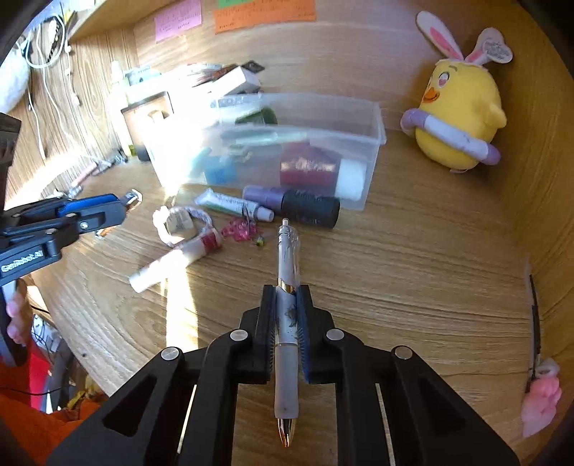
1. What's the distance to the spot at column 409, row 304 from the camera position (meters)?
around 0.131 m
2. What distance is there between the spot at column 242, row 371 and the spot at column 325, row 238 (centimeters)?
around 13.1 cm
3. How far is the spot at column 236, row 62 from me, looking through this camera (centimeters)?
around 34.3 cm
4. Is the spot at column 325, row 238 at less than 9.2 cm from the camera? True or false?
false
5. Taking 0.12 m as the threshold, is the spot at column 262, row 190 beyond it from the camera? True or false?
true
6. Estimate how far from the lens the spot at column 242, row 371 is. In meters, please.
around 0.065 m
